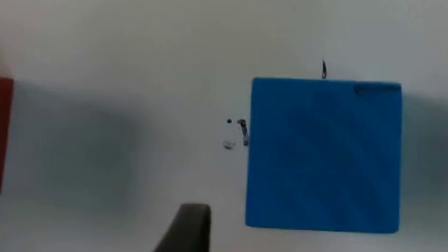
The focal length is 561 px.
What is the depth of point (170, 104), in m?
0.24
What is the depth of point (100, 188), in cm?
23.9
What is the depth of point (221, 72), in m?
0.24
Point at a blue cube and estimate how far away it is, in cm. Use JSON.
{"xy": [323, 153], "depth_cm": 18.5}
